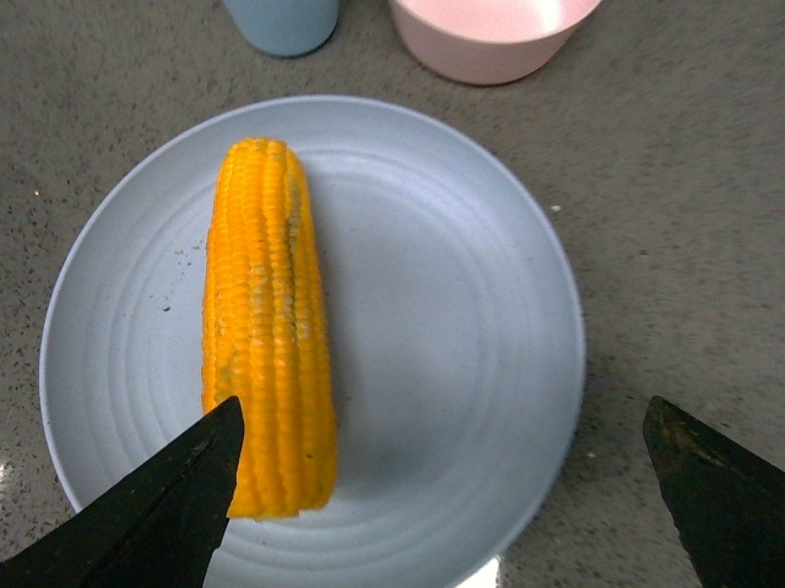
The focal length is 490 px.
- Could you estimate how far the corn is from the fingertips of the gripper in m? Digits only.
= 0.094
